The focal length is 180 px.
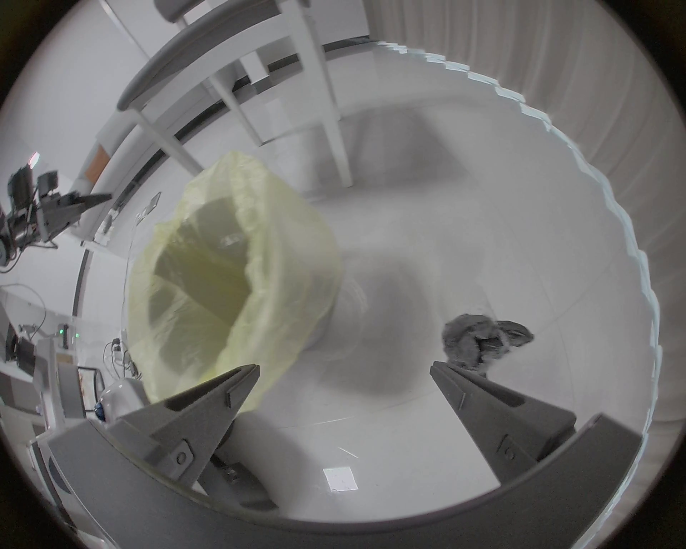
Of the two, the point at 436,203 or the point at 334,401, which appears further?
the point at 436,203

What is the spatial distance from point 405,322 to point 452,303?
0.098 m

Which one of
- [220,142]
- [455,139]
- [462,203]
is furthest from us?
[220,142]

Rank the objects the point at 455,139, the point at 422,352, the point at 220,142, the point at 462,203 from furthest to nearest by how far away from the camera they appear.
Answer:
the point at 220,142
the point at 455,139
the point at 462,203
the point at 422,352

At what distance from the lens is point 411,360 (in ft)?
1.002

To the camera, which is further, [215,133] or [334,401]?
[215,133]

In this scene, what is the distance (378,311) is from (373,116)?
671mm

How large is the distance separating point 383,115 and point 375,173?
0.322 metres

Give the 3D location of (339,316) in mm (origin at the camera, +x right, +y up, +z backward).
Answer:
(-6, -81, -358)

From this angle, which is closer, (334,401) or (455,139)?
(334,401)

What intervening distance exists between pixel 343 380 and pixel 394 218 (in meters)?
0.352

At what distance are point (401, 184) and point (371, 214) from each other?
0.118 meters

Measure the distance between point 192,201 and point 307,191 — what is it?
0.340 metres

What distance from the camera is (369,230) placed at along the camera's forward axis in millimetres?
400

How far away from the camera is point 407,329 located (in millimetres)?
324

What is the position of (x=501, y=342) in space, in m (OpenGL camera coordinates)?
(0.174, -0.073, -0.155)

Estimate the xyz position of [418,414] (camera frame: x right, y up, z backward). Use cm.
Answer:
(13.9, -25.1, -27.3)

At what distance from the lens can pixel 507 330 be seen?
0.160m

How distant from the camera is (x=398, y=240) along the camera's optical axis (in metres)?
0.378

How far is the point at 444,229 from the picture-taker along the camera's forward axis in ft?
1.187

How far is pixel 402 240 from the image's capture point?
0.376 metres

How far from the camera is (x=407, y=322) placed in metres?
0.327

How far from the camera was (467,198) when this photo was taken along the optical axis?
0.369 meters
